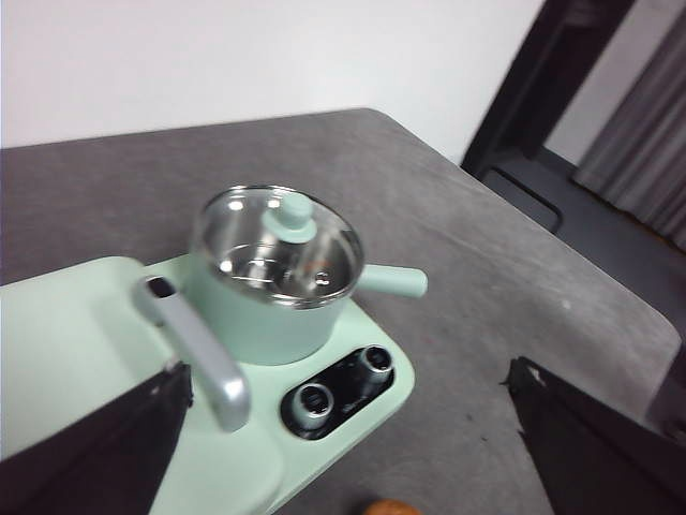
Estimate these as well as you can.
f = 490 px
with the gripper stationary, does the mint-green steamer pot located at x=263, y=290 need to move left to line up with it? Return a boolean.
Answer: false
Would the knob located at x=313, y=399 remain out of reach after the fingertips travel 62 centimeters straight toward it? Return a boolean.
Answer: false
The knob won't move. To reach it, does the lid go up or down in the image?
Answer: down
